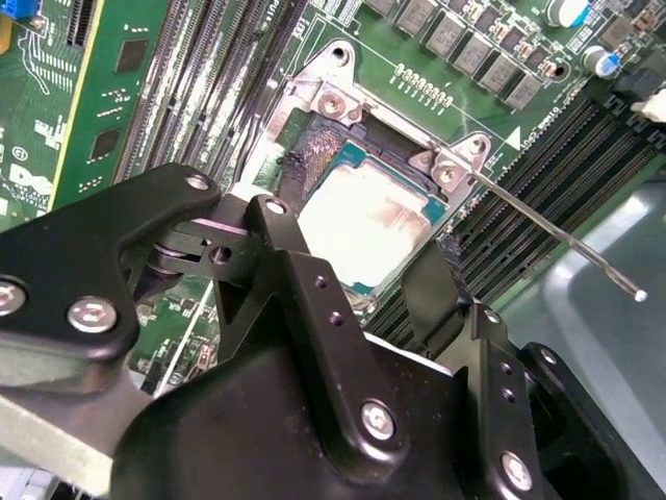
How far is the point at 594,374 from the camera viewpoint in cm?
14.0

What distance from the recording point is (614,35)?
12.1cm

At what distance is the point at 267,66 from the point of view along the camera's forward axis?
12.8 centimetres

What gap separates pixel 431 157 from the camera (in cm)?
14.3

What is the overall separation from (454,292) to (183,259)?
7.7 cm

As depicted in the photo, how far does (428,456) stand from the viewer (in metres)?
0.069

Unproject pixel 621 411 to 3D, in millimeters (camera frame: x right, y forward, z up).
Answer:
(91, 127, -51)

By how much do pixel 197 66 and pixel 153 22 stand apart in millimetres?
17

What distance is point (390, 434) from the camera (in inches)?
2.37

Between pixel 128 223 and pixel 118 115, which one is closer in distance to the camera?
pixel 128 223

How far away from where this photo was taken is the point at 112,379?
0.061m

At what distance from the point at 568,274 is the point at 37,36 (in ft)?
0.678

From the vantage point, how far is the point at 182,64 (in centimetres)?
12.7

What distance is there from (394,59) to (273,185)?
0.195 feet

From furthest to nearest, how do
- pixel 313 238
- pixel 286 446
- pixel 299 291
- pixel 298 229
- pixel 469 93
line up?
pixel 313 238 → pixel 469 93 → pixel 298 229 → pixel 299 291 → pixel 286 446

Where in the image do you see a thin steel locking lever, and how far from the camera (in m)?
(561, 235), 0.104 m

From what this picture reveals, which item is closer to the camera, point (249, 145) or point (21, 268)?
point (21, 268)

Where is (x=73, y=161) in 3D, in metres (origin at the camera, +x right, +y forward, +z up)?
(-0.074, 0.118, 0.025)
